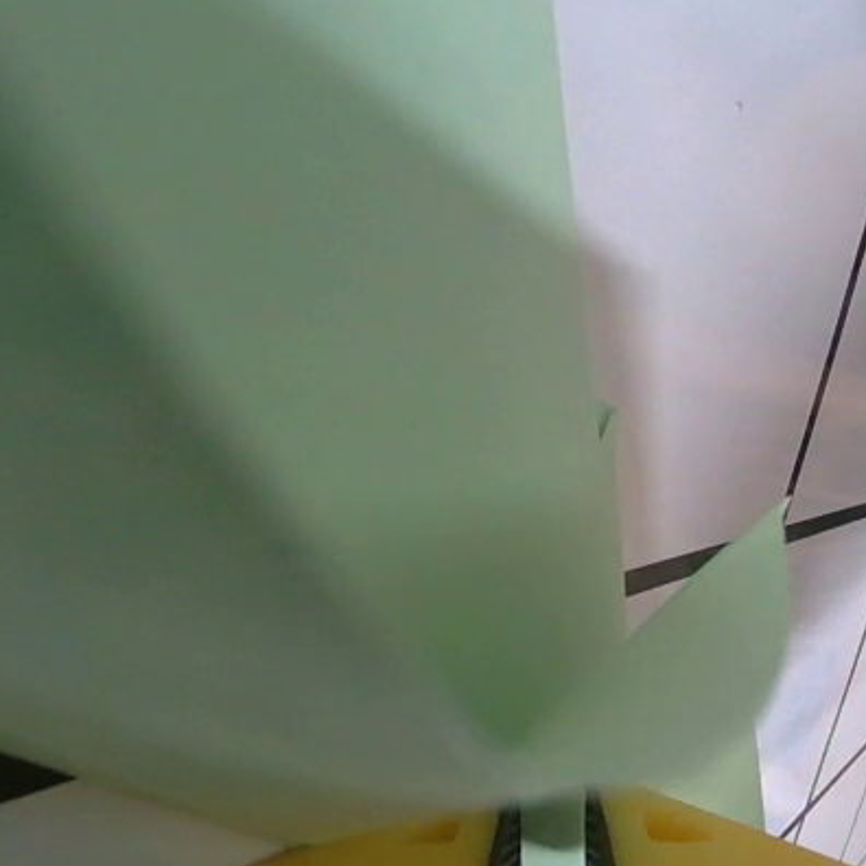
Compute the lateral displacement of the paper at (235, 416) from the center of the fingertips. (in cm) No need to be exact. My estimate is 2 cm left.
